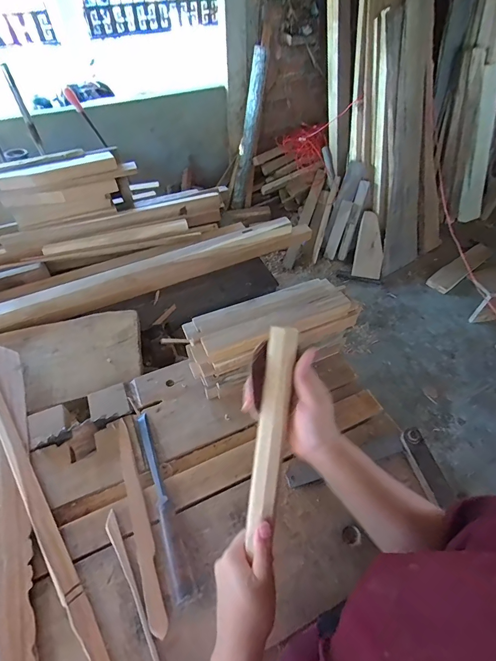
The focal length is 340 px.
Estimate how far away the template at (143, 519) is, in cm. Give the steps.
Edge pixels: (122, 419), (161, 640)
Real size ≈ 36.5 cm
Size in the image = √((161 − 122)² + (640 − 419)²) = 224 px
Depth = focal length × real size / size in the image = 340 × 36.5 / 224 = 55.4 cm
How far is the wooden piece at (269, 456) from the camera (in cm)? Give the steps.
Edge pixels: (278, 326), (249, 556)
Real size ≈ 25.5 cm
Size in the image = √((278 − 249)² + (556 − 326)²) = 232 px
Depth = focal length × real size / size in the image = 340 × 25.5 / 232 = 37.4 cm
